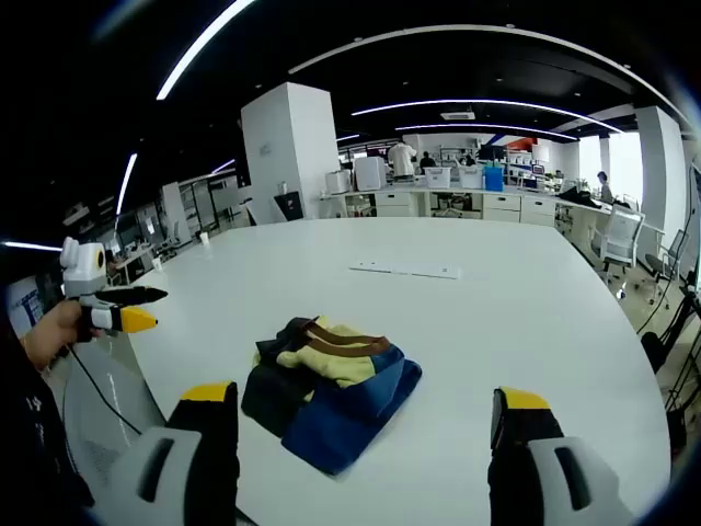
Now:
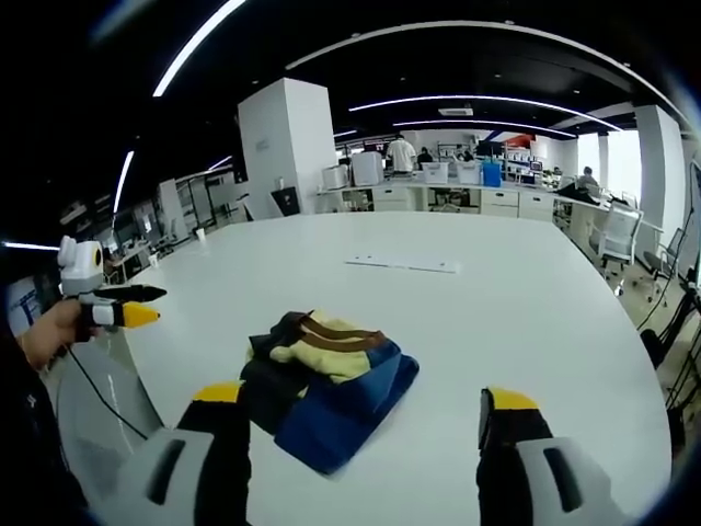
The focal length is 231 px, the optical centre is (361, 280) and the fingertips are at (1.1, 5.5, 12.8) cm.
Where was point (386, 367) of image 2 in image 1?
[390, 372]
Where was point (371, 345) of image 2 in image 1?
[376, 351]
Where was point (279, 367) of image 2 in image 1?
[286, 372]
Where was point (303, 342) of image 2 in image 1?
[310, 347]
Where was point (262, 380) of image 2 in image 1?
[269, 385]
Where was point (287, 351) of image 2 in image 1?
[294, 356]
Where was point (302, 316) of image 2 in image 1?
[308, 322]
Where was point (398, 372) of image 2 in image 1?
[401, 376]
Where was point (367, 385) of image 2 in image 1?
[372, 389]
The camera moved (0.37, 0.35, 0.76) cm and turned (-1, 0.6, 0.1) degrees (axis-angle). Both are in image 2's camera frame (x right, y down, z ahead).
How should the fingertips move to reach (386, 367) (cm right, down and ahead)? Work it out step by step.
Same point in image 1: (390, 372)
Lens distortion: small
Corrected for the turn = (390, 372) rotated by (1, -0.6, -0.1) degrees = (388, 367)
Parallax in x = 388 − 386 = 2 px, too small to triangulate
Depth by eye ≈ 24.3 cm
Right of the camera ≈ 2.7 cm
Down from the camera ≈ 9.7 cm
Offset = (right, down, depth) − fingertips = (2.7, 9.7, 24.3) − (1.1, 5.5, 12.8) = (1.6, 4.2, 11.5) cm
Is that point where the fingertips would close? no
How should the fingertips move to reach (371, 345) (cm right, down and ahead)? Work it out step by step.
Same point in image 1: (376, 351)
Lens distortion: small
Corrected for the turn = (376, 351) rotated by (1, -0.6, -0.1) degrees = (374, 347)
Parallax in x = 374 − 371 = 3 px, too small to triangulate
Depth by eye ≈ 29.5 cm
Right of the camera ≈ 1.3 cm
Down from the camera ≈ 8.6 cm
Offset = (right, down, depth) − fingertips = (1.3, 8.6, 29.5) − (1.1, 5.5, 12.8) = (0.2, 3.1, 16.7) cm
Is that point where the fingertips would close? no
